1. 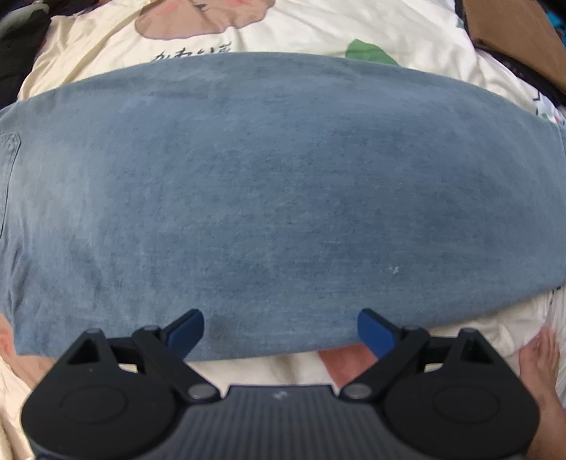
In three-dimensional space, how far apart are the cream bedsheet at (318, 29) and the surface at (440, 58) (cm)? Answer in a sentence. From the cream bedsheet at (318, 29) to the surface at (440, 58) it is 15cm.
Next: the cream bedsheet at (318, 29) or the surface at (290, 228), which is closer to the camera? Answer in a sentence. Out of the cream bedsheet at (318, 29) and the surface at (290, 228), closest to the camera is the surface at (290, 228).
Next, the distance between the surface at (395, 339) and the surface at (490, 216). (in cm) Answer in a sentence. From the surface at (395, 339) to the surface at (490, 216) it is 16cm.
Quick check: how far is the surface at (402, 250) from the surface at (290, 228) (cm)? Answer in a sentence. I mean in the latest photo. Taking depth into account, the surface at (402, 250) and the surface at (290, 228) are 8cm apart.
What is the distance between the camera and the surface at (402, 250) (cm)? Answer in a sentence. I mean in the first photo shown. The distance between the lens and the surface at (402, 250) is 16cm.
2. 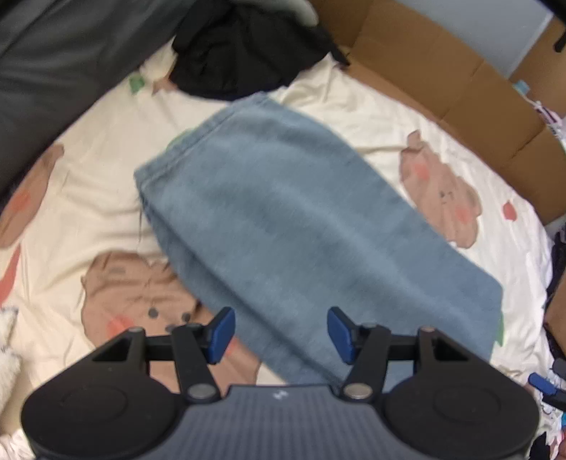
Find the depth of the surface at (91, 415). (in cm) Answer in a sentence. The surface at (91, 415) is at a depth of 4cm.
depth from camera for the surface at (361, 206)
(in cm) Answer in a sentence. From the lens, the surface at (361, 206) is about 31cm away.
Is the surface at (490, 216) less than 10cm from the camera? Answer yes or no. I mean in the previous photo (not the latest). no
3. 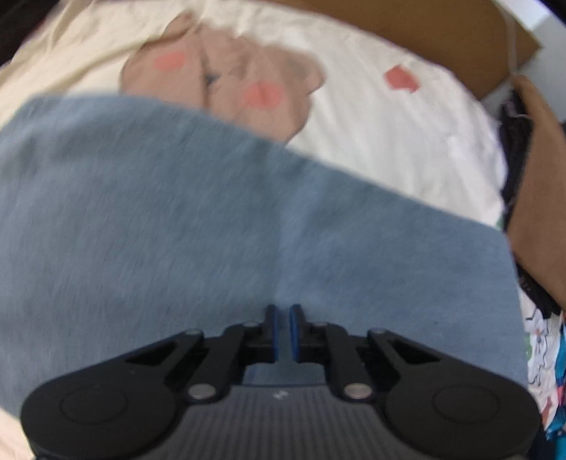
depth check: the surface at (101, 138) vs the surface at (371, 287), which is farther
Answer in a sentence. Seen from the camera, of the surface at (101, 138) and the surface at (371, 287) the further one is the surface at (371, 287).
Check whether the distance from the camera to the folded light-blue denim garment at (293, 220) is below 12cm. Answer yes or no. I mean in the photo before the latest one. no
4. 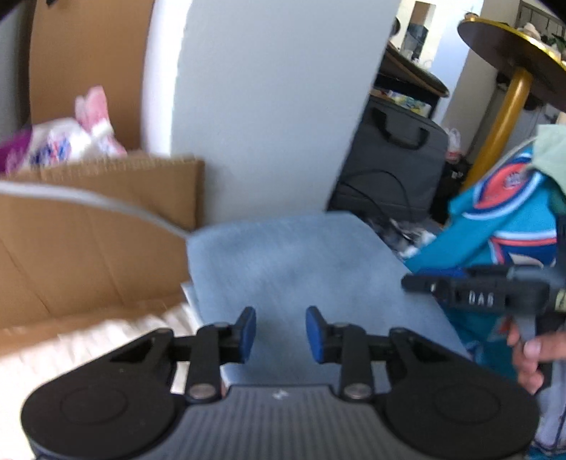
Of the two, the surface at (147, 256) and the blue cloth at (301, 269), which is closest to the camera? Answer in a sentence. Between the surface at (147, 256) and the blue cloth at (301, 269), the one that comes first in depth is the blue cloth at (301, 269).
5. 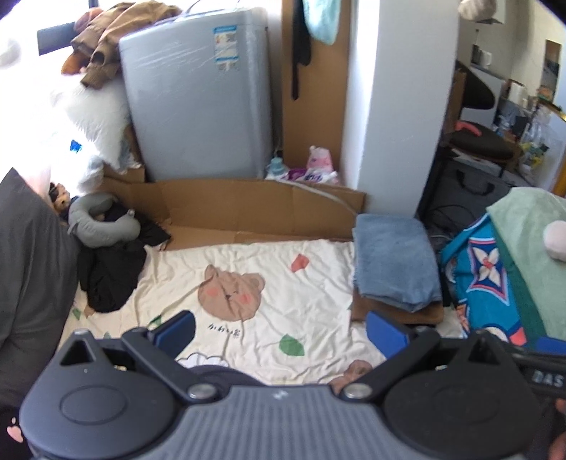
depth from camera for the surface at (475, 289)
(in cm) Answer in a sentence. Relative to the camera, the surface at (475, 289) sits at a depth of 61cm.
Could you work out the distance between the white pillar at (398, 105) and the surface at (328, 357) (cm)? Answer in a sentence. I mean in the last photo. The estimated distance from the surface at (328, 357) to the white pillar at (398, 105) is 70cm.
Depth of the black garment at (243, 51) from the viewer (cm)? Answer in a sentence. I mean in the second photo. The camera sees the black garment at (243, 51) at a depth of 35cm.
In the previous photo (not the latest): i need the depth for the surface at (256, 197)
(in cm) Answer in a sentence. Measured from the camera, the surface at (256, 197) is 35cm away.
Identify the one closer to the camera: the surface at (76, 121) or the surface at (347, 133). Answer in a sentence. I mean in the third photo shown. Of the surface at (76, 121) and the surface at (347, 133), nearest the camera position is the surface at (76, 121).
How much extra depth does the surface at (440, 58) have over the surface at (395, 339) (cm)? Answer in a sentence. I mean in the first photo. The distance from the camera to the surface at (440, 58) exceeds that to the surface at (395, 339) by 13cm.
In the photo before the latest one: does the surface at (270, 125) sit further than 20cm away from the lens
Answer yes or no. yes
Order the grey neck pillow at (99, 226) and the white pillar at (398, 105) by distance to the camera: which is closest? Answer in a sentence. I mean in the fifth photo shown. Looking at the grey neck pillow at (99, 226) and the white pillar at (398, 105), what sits nearer the lens is the white pillar.
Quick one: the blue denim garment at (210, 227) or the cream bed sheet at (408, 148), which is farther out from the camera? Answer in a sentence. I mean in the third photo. Between the cream bed sheet at (408, 148) and the blue denim garment at (210, 227), the object deeper in the scene is the cream bed sheet.
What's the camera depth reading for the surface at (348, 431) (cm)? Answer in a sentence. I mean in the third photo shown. Judging by eye, the surface at (348, 431) is 4cm from the camera.
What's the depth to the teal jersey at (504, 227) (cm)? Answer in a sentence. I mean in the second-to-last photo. The photo places the teal jersey at (504, 227) at a depth of 26cm.
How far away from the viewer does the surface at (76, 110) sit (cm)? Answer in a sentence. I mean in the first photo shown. The camera sees the surface at (76, 110) at a depth of 20cm.
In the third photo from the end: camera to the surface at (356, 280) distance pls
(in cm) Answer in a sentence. The surface at (356, 280) has a depth from the camera of 17cm.
